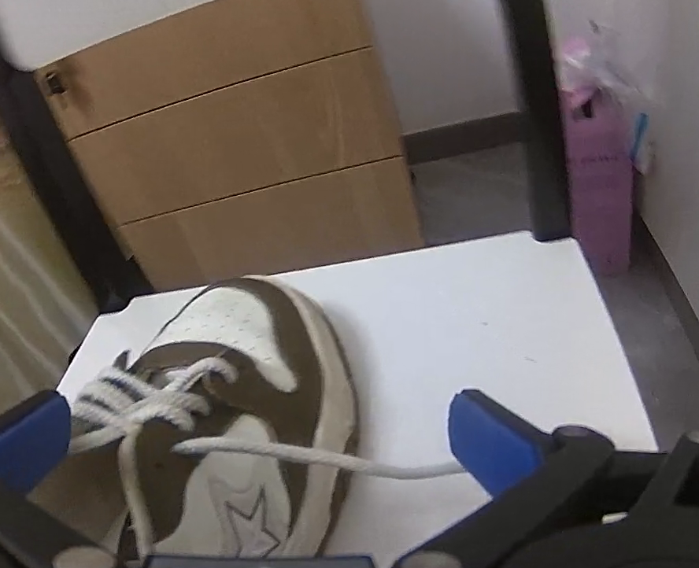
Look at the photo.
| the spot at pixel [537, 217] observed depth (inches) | 13.7 |
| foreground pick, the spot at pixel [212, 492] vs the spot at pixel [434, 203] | spot at pixel [212, 492] |
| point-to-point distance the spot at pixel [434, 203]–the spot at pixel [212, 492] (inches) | 38.0 |
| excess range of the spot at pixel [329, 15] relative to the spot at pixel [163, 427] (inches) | 15.7 |
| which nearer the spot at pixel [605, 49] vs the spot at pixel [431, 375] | spot at pixel [431, 375] |
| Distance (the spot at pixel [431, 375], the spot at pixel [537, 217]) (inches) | 4.9 |
